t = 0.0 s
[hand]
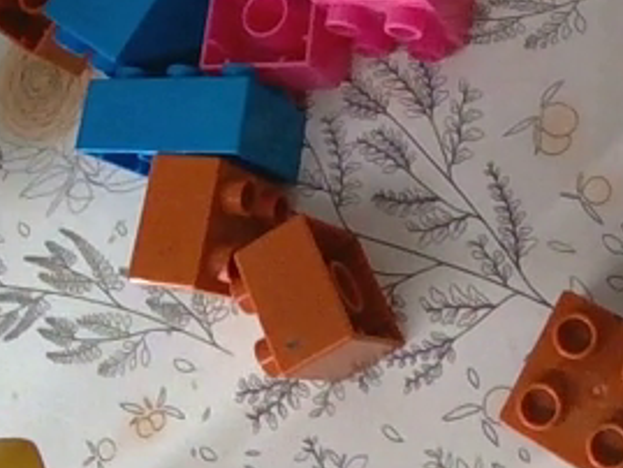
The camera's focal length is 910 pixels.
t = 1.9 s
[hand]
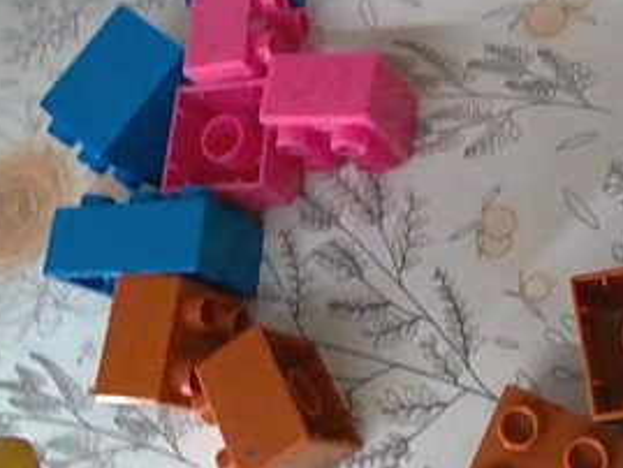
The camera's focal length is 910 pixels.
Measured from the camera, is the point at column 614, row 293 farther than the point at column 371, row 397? no
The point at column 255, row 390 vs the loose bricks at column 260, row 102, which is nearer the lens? the point at column 255, row 390
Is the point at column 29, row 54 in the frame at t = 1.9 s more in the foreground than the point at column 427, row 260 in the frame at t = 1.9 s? no
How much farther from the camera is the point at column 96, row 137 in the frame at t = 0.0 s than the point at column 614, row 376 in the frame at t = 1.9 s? 4.3 centimetres
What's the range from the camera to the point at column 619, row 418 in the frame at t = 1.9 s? 18.8 centimetres
